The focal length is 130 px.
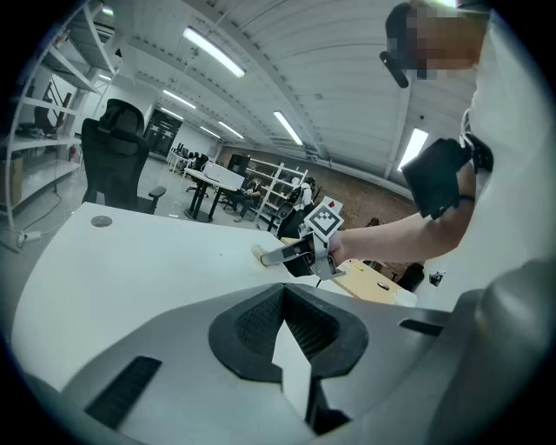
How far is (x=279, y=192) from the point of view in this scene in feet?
14.13

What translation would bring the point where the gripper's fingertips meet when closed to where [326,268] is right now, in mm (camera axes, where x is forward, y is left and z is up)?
(147, -85, -45)

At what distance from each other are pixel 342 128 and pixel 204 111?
15.606 ft

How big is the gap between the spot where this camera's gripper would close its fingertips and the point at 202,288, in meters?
0.21

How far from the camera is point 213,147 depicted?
4950 mm

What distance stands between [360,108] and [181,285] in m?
2.80

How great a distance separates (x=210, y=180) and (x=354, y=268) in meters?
2.16

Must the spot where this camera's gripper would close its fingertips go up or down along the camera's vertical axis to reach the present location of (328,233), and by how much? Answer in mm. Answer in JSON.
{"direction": "up", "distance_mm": 28}

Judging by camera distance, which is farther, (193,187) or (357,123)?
(193,187)

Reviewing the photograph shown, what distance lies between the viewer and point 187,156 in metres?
4.27

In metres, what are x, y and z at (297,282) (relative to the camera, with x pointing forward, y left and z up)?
(0.408, -0.053, -0.205)

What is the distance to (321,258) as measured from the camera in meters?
0.25

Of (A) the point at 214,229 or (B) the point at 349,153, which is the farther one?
(B) the point at 349,153

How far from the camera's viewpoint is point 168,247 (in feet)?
0.84

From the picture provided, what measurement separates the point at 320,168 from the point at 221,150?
4.28 meters

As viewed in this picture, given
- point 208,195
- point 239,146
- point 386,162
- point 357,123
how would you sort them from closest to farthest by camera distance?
point 357,123 → point 386,162 → point 208,195 → point 239,146

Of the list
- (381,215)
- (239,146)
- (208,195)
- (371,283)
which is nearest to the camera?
(371,283)

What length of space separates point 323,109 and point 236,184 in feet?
7.28

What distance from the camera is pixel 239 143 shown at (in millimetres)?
4962

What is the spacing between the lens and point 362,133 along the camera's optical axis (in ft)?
6.91

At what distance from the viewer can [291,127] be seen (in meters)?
2.60

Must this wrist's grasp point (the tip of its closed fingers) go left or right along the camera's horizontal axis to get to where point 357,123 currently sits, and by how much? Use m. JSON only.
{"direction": "right", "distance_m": 1.423}

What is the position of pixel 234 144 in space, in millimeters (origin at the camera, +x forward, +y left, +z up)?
(5037, 2004, 3286)

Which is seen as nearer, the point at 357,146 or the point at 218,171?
the point at 218,171

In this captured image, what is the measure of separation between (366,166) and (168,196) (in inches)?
196.32

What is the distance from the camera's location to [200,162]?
3023mm

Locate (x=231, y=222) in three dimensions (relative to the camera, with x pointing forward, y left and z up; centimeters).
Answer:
(270.9, 106.9, -4.5)
